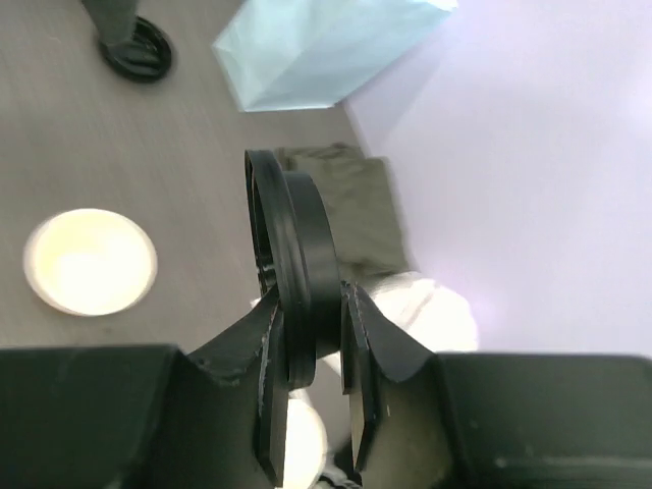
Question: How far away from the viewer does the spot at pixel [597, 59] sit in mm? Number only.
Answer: 514

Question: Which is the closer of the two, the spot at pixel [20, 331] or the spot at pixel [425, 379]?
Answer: spot at pixel [425, 379]

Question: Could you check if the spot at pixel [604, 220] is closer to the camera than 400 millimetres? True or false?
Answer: False.

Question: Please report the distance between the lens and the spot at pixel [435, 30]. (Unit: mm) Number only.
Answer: 642

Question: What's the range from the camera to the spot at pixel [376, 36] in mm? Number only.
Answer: 536

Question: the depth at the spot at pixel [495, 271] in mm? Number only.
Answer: 665

